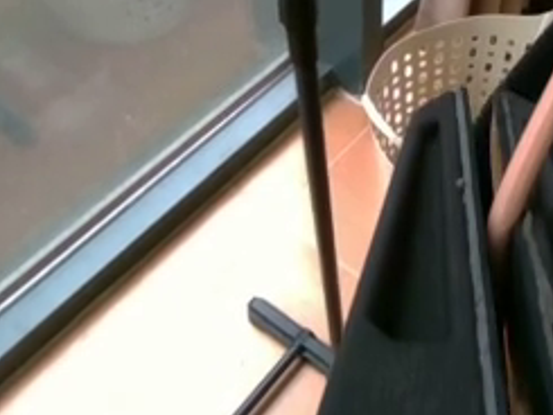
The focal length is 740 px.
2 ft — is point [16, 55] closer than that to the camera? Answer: no
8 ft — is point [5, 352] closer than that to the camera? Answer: yes
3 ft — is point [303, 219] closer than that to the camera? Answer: no
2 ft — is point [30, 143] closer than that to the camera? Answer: no
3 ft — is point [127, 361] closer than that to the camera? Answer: no
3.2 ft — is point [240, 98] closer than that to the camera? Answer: no
